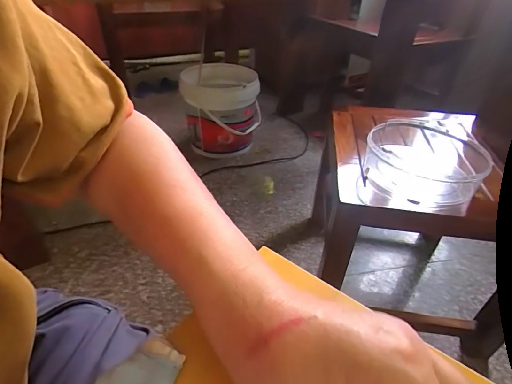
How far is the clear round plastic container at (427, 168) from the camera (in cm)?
61.7
